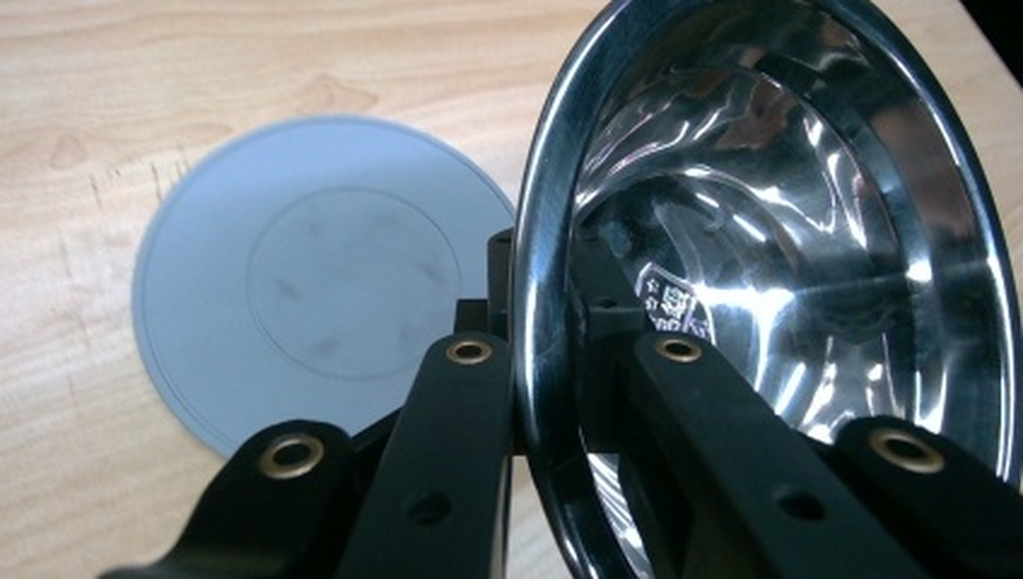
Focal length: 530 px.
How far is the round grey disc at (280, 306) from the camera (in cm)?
21.9
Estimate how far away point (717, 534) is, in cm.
5.4
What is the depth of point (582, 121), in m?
0.09
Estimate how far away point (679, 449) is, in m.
0.06
